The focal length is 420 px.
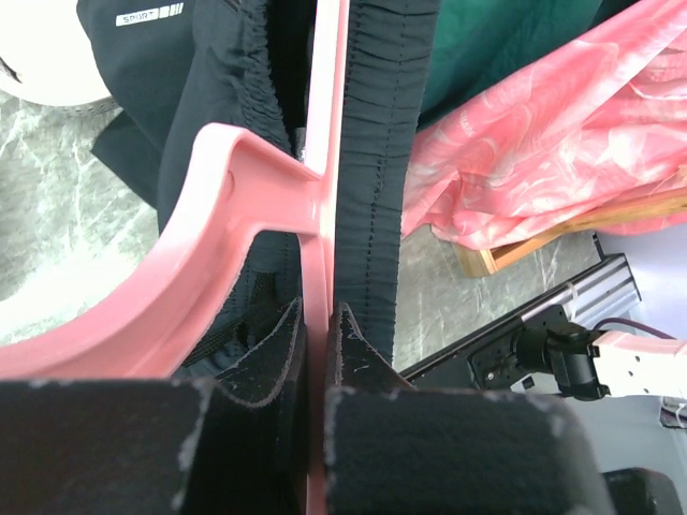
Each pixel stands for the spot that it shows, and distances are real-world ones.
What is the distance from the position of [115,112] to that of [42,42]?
0.278 ft

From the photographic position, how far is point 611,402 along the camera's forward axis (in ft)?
2.288

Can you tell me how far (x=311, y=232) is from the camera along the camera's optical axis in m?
0.122

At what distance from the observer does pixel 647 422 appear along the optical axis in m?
0.724

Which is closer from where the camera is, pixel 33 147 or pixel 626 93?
pixel 626 93

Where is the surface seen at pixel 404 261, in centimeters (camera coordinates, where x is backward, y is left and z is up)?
(-57.9, -8.5, -0.1)

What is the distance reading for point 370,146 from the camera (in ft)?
0.544

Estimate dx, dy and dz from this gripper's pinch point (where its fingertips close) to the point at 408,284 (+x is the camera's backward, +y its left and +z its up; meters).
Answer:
(-0.429, -0.097, -0.016)

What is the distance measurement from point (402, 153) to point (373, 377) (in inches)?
4.39

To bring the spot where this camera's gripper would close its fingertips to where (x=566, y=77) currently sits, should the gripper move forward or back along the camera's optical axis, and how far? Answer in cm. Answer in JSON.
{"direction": "forward", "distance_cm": 15.1}

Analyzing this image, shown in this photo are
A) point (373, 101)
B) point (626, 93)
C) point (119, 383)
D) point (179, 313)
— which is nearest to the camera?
point (119, 383)

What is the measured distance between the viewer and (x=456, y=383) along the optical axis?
58.7cm

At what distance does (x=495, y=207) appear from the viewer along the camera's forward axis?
18.38 inches

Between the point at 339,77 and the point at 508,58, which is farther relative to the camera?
the point at 508,58

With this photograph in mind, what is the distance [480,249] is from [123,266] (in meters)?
0.438

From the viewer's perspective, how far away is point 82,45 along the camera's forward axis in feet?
1.365

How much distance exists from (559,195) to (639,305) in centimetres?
40.6

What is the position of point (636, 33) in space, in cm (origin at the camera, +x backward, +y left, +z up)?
(-25.7, -18.2, 14.0)

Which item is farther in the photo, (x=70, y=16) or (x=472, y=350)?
(x=472, y=350)

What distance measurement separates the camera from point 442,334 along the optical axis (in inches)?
23.25

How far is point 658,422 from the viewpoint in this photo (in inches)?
28.92

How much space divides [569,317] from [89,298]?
685 mm

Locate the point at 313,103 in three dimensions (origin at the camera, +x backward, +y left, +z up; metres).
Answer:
(-0.126, 0.008, 0.047)

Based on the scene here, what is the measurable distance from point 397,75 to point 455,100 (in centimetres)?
28.2

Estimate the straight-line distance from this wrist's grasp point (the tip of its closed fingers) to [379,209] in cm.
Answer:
4.8

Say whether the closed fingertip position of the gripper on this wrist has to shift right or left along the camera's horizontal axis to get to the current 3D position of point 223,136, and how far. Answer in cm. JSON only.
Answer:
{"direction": "left", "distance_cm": 1.7}

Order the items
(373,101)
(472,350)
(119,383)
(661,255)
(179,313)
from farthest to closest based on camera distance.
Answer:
(661,255) > (472,350) > (373,101) > (179,313) > (119,383)
